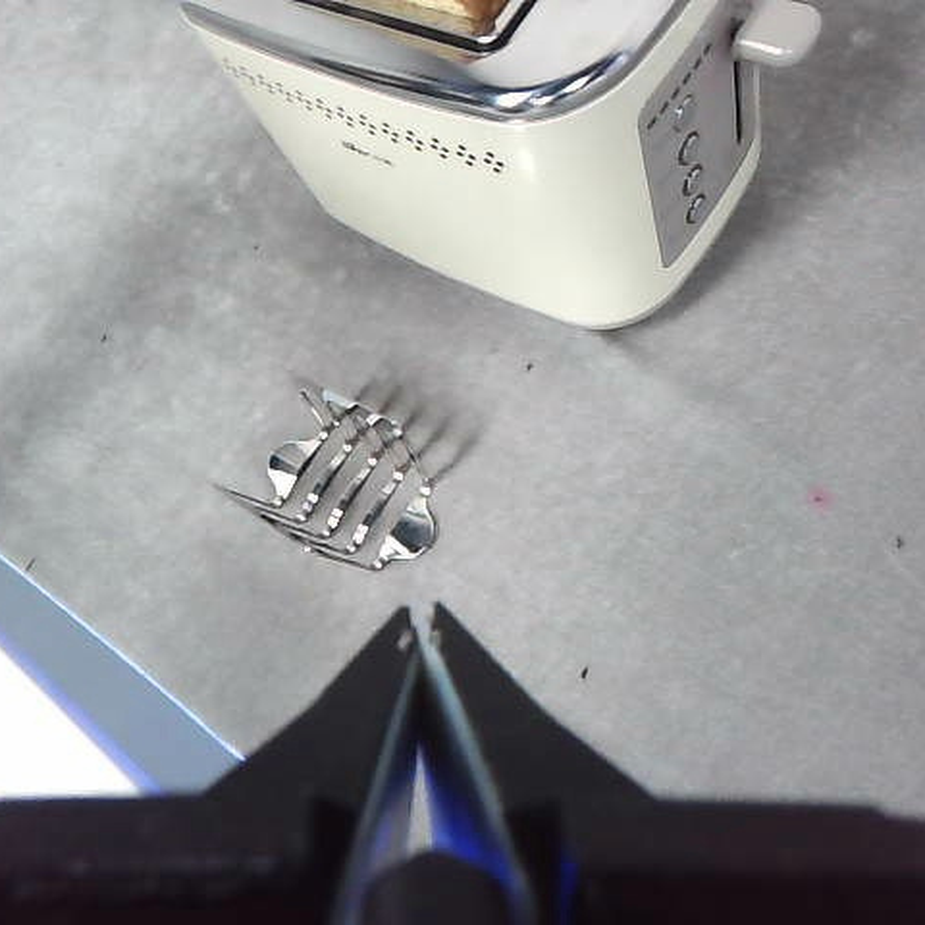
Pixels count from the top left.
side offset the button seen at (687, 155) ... right 11.0 centimetres
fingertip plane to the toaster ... 24.0 centimetres
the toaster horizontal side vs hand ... right
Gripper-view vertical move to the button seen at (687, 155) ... up
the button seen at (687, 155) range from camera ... 36.3 centimetres
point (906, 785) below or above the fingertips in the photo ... below
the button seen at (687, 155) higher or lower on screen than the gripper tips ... higher
